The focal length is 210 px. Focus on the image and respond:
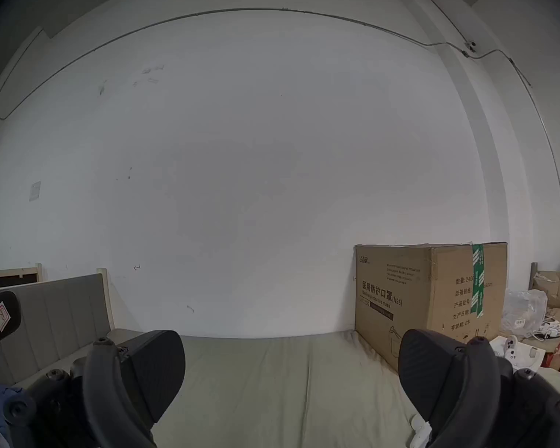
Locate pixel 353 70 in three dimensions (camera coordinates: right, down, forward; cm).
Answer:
(51.9, -115.1, 121.5)

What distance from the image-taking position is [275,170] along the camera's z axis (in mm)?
1128

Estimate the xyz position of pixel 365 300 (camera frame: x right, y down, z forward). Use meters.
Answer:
(0.436, 0.389, 0.963)

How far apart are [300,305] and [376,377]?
564 millimetres

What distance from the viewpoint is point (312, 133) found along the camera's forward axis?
116.0 centimetres

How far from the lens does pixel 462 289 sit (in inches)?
19.59

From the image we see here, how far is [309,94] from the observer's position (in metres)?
1.187

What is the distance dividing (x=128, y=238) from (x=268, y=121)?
3.554ft

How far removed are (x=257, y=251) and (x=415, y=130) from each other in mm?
1341

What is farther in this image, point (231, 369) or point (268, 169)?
point (268, 169)

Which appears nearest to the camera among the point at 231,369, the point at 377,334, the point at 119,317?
the point at 231,369

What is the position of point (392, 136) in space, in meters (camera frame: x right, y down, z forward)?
(0.729, -0.587, 1.174)

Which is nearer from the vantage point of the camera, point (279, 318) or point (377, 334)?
point (377, 334)

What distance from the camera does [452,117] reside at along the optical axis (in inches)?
47.53

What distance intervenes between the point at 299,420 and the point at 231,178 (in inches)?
43.62

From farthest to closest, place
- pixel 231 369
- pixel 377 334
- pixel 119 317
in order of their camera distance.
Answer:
pixel 119 317 > pixel 377 334 > pixel 231 369

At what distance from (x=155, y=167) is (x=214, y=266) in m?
0.689

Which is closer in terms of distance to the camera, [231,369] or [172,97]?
[231,369]

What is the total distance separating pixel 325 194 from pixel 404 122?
832 mm

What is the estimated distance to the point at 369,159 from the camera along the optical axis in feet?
3.800

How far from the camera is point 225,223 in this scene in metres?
1.083

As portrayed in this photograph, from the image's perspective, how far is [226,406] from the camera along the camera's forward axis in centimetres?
46.7

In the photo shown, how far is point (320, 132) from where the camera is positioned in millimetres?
1163
